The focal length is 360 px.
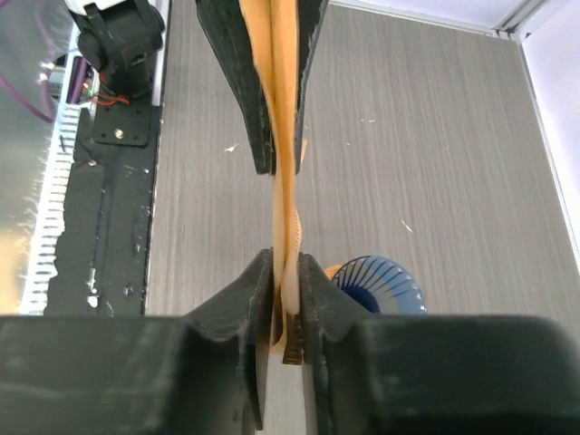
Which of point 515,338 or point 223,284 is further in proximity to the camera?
point 223,284

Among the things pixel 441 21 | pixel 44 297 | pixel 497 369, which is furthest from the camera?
pixel 441 21

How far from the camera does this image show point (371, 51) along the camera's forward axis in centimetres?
64.1

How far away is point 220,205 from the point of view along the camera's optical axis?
1.600 feet

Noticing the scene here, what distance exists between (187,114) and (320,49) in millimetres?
266

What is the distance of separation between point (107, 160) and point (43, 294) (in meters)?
0.18

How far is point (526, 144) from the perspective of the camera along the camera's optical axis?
67.2 centimetres

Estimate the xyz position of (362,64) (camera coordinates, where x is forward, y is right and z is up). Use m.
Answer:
(0.626, 0.127, 0.270)

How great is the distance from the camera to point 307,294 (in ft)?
0.32

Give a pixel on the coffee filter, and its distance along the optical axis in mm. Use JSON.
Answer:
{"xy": [283, 136], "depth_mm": 107}

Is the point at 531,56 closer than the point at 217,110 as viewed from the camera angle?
No

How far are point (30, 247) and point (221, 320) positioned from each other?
44.6cm

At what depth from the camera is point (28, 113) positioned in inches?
18.02

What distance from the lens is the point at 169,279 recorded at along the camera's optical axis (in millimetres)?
443

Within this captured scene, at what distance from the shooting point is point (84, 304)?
410 millimetres

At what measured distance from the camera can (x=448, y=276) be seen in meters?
0.54

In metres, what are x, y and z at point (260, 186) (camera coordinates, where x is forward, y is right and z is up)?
(0.510, -0.044, 0.044)

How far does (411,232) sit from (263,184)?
24.1 centimetres
